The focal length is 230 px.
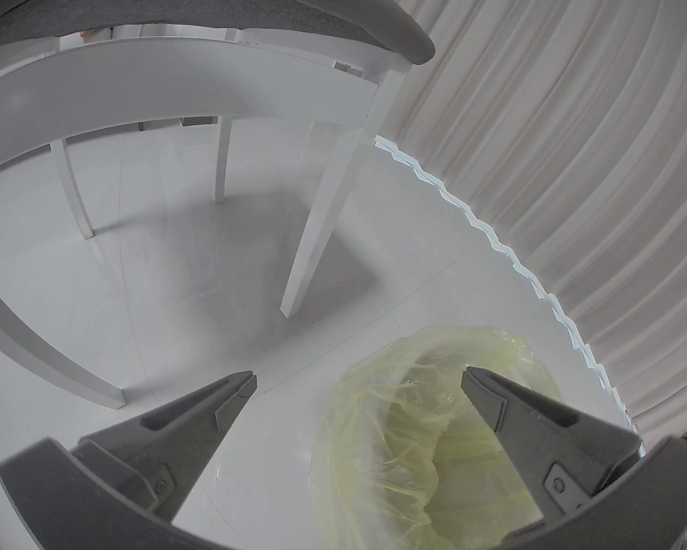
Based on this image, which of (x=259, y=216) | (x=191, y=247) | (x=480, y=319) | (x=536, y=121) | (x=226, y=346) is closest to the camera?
(x=226, y=346)

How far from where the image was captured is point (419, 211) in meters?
0.95

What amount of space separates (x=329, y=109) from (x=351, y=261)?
0.46 metres

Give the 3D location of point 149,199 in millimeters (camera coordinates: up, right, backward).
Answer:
(186, -502, -453)

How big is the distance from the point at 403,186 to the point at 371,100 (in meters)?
1.01

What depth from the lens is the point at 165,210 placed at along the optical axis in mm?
458

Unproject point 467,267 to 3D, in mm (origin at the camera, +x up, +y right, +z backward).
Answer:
(25, 485, -814)

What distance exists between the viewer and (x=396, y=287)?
0.59m

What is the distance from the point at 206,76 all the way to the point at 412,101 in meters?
1.63

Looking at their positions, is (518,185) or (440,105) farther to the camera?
(440,105)

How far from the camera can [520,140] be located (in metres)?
0.88

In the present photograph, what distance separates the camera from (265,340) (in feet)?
1.26

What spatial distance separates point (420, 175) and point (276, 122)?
0.93m

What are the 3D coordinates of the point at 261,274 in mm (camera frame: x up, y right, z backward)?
(1, -173, -465)

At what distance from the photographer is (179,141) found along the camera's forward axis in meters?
0.64

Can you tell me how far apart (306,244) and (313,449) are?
1.015 ft

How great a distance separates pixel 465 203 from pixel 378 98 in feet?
4.34

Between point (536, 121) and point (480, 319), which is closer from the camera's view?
point (480, 319)

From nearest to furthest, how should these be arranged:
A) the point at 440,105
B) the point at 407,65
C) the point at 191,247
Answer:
the point at 407,65
the point at 191,247
the point at 440,105

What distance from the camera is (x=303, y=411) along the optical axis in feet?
1.10

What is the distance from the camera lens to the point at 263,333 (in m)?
0.39

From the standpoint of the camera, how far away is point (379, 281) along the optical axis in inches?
22.97

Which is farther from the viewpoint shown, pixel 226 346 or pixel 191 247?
pixel 191 247
